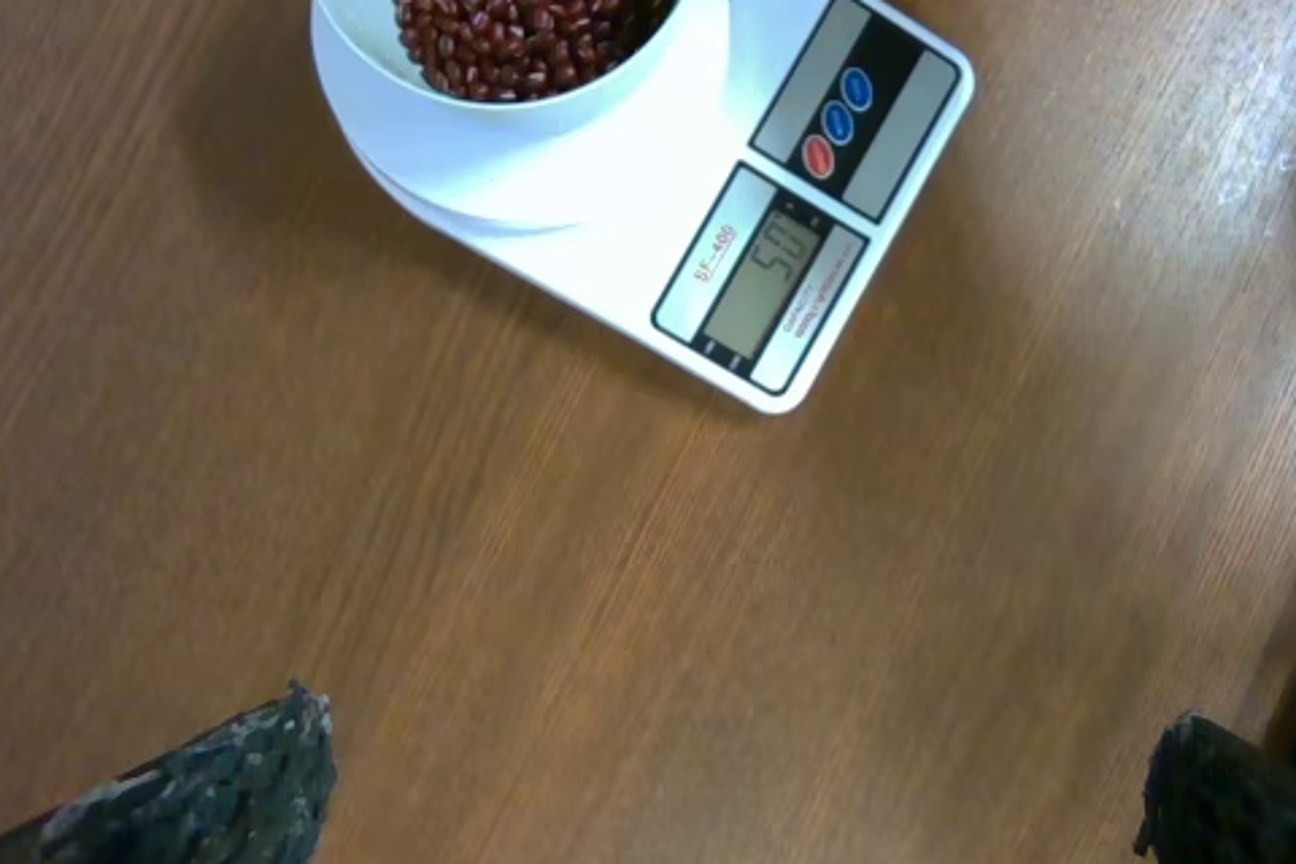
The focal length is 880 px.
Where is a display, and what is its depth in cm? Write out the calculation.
Location: (768, 274)
Edge pixels: (726, 348), (799, 221)
Size in the image = √((799 − 726)² + (348 − 221)²) = 146 px
Actual size ≈ 5.3 cm
Depth = focal length × actual size ÷ size in the image = 880 × 5.3 ÷ 146 = 31.9 cm
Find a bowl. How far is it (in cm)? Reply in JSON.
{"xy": [360, 9], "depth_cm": 27.0}
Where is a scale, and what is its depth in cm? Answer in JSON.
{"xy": [703, 214], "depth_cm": 31.4}
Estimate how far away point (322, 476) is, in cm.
32.9
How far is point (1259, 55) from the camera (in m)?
0.344
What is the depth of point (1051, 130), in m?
0.341
